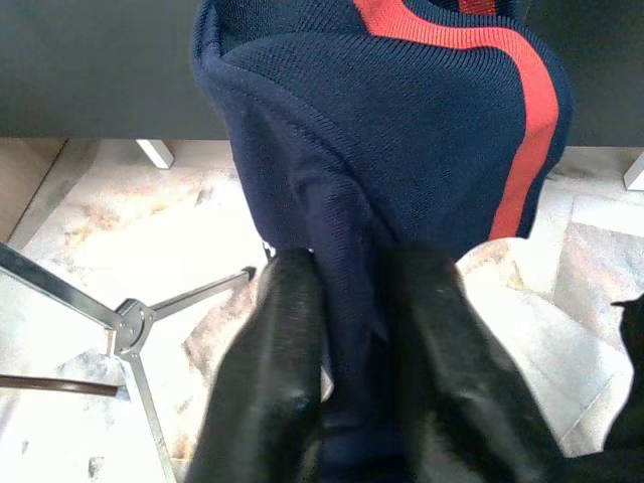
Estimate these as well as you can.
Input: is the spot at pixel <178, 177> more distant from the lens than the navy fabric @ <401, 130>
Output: yes
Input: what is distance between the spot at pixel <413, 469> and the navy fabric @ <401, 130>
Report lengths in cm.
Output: 6.4 cm
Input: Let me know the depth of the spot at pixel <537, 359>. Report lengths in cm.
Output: 72.0 cm
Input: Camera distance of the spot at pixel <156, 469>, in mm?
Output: 675 mm
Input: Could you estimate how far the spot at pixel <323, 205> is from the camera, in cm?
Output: 8.2 cm
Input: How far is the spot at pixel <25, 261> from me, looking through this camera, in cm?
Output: 40.6 cm
